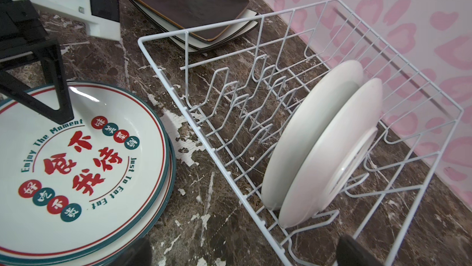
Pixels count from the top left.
1. If the round white plate located at (339,84) were pushed sideways toward the image's middle, would it go right or left?
Left.
2. Which way should the round white plate located at (339,84) slide to reach the nearer side edge of the photo, right or left?
Right.
